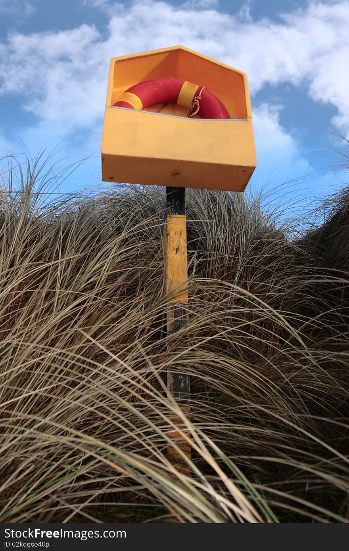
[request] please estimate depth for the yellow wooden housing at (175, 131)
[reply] Roughly 260.4 cm.
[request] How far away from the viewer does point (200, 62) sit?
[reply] Roughly 300.0 cm.
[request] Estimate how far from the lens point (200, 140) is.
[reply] Roughly 262.3 cm.
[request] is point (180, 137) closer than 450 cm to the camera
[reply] Yes.
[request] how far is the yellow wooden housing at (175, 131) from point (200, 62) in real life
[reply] Roughly 70.3 cm.
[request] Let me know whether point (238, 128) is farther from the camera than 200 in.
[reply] No.
